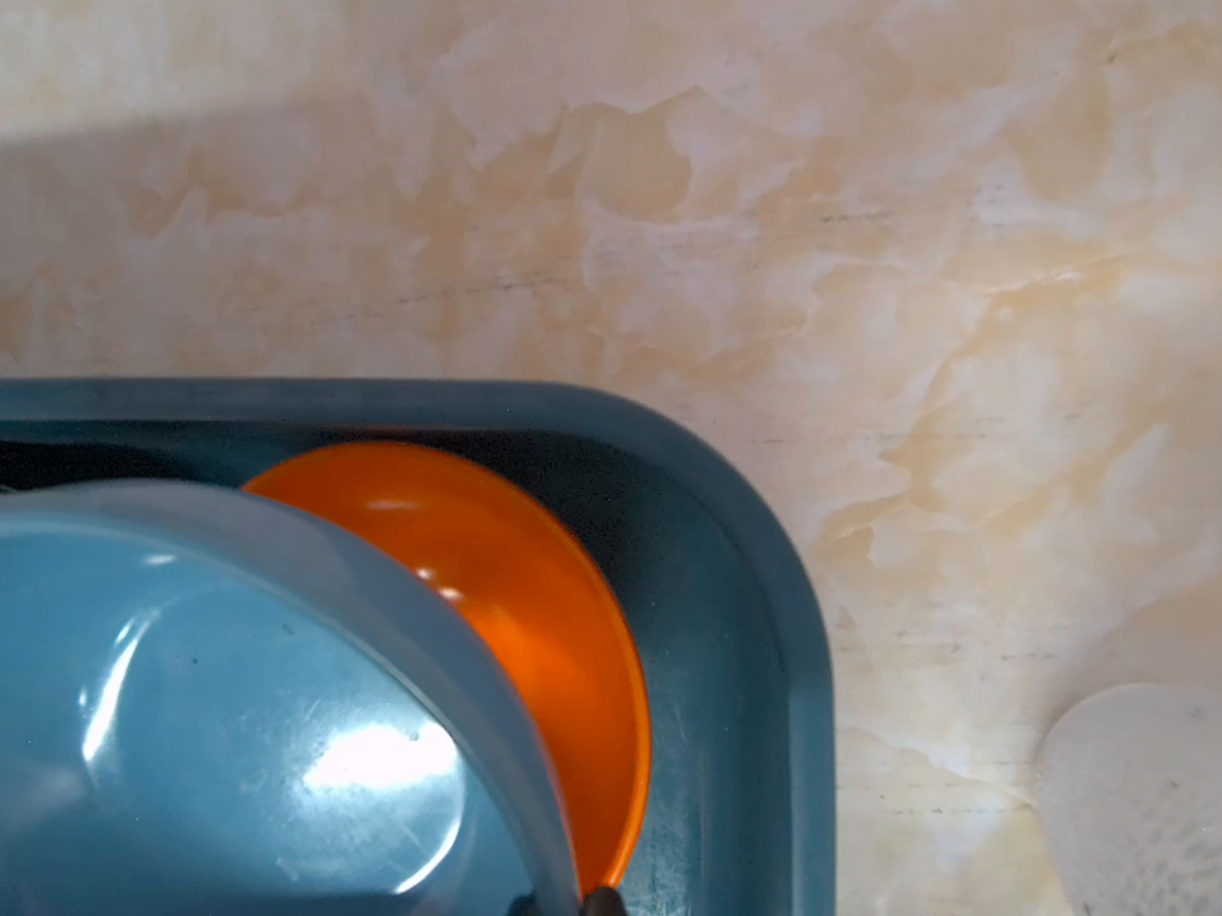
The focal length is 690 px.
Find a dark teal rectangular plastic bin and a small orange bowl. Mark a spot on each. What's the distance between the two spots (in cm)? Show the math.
Dark teal rectangular plastic bin: at (727, 891), depth ~ 18.5 cm
Small orange bowl: at (452, 519), depth ~ 13.9 cm
Difference in the image plane ~ 11.3 cm
Depth difference = 18.5 - 13.9 = 4.6 cm
Straight-line distance = sqrt(difference in the image plane**2 + depth difference**2) = sqrt(11.3**2 + 4.6**2) = 12.2 cm
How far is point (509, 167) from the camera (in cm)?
18.5
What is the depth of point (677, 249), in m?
0.179
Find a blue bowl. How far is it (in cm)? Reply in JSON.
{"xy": [156, 798], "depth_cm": 13.1}
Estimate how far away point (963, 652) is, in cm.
17.7
